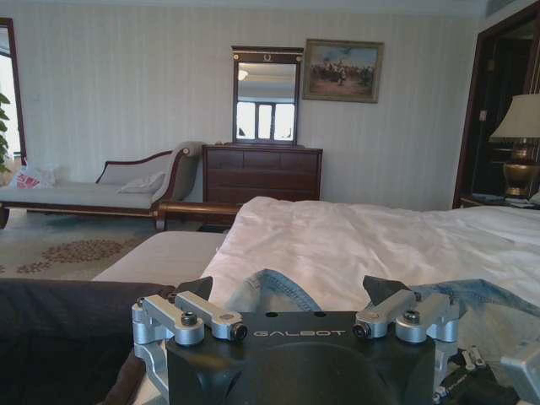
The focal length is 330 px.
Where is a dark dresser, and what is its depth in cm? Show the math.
Position in the image: (239, 172)
Edges: (203, 173), (320, 173)
Size in the image = 320 - 203 = 117 px
Real size: about 113.4 cm
Depth = focal length * real size / size in the image = 330 * 113.4 / 117 = 319.8 cm
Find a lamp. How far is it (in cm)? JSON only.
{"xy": [518, 128], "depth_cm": 227.0}
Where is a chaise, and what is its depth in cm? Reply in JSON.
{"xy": [98, 197], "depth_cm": 305.4}
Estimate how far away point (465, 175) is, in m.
3.566
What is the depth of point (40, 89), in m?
3.591
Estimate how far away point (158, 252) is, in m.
1.433
